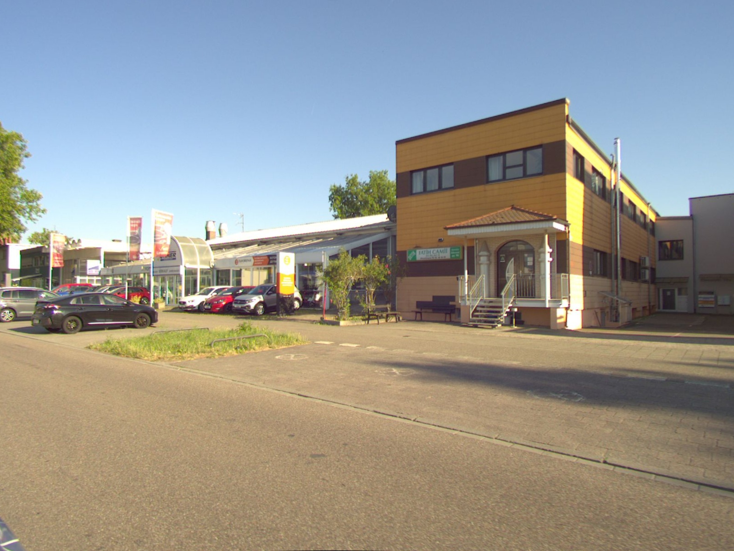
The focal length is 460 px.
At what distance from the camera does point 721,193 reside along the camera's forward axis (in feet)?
128

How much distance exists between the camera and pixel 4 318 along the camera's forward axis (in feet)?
67.0

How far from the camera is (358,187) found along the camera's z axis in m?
69.3

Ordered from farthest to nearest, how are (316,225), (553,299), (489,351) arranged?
1. (316,225)
2. (553,299)
3. (489,351)

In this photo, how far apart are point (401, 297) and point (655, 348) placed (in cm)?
1339

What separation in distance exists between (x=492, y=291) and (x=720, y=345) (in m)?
9.70

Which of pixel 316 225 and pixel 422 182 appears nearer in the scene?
pixel 422 182

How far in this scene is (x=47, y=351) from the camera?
9885 millimetres

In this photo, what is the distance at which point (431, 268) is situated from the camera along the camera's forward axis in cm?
2243

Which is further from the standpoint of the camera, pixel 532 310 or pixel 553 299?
pixel 532 310

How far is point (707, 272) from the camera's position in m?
38.8

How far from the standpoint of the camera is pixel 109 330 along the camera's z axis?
1464cm

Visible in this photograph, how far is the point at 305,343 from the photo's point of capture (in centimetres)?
1159

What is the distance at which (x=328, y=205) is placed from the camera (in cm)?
7358

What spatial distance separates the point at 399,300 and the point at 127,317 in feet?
41.2

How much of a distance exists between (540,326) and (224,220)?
43.9 m

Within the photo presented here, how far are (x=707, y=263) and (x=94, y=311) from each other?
44.4m

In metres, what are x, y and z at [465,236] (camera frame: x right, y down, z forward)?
(4.50, -1.76, 21.37)

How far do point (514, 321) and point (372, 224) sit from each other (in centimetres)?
1430

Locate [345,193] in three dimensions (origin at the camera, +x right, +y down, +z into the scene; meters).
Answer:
(-3.67, -13.18, 75.20)

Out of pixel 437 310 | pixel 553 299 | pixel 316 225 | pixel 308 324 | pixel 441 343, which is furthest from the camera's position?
pixel 316 225

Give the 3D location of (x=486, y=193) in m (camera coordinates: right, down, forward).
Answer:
(5.27, -3.53, 20.79)

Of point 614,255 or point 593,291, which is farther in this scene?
point 614,255
